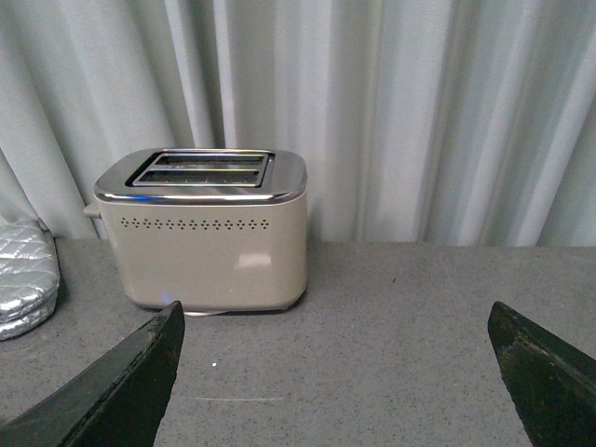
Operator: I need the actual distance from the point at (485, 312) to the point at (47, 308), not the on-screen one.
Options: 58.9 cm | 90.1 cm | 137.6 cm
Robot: 58.9 cm
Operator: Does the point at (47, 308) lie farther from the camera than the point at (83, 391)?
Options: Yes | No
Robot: Yes
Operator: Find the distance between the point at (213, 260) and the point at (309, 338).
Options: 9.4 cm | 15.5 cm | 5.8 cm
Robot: 15.5 cm
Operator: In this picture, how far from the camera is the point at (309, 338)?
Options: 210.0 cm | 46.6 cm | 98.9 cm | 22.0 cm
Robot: 46.6 cm
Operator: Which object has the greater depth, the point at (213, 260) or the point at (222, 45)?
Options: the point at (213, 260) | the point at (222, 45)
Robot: the point at (222, 45)
